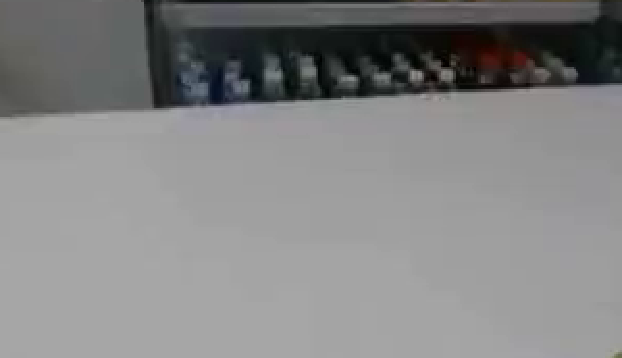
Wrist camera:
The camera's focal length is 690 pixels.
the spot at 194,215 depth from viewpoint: 43 cm
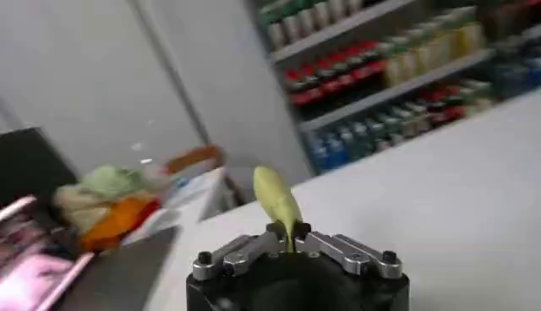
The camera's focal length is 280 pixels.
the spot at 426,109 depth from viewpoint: 134 cm
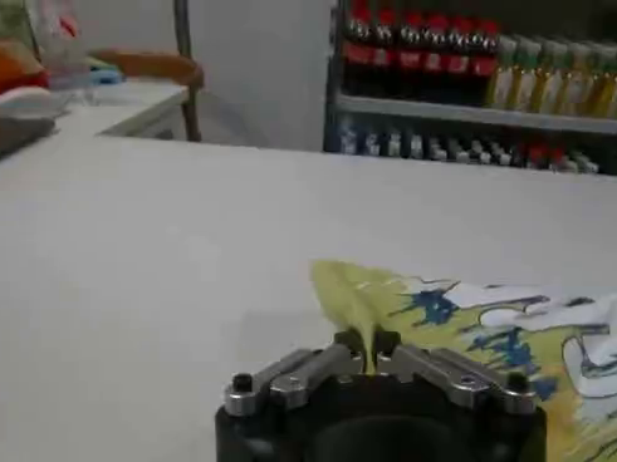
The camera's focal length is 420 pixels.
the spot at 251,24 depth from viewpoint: 171 cm
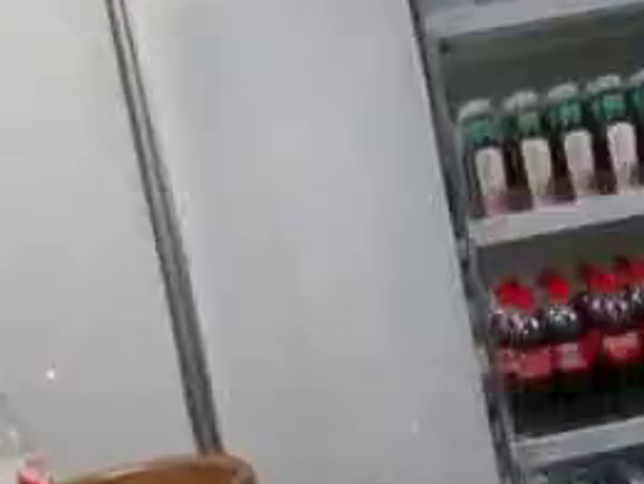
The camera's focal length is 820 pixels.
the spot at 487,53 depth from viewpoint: 146 cm
